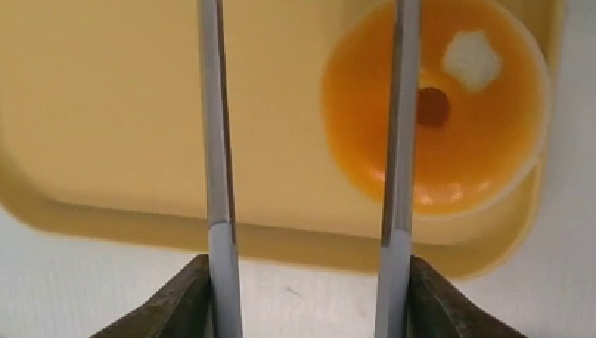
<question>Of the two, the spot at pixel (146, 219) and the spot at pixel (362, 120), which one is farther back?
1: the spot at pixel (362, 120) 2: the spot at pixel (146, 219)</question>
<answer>2</answer>
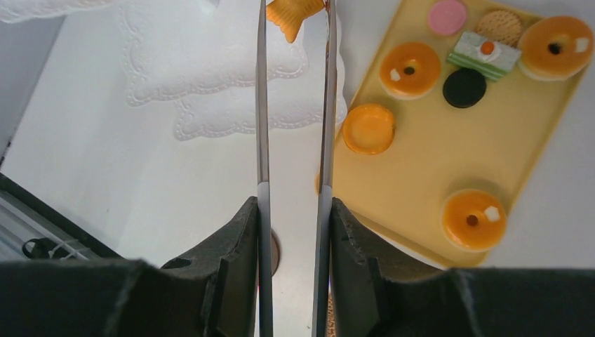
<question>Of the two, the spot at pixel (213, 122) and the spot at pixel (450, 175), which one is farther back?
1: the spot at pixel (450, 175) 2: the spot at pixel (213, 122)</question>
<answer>2</answer>
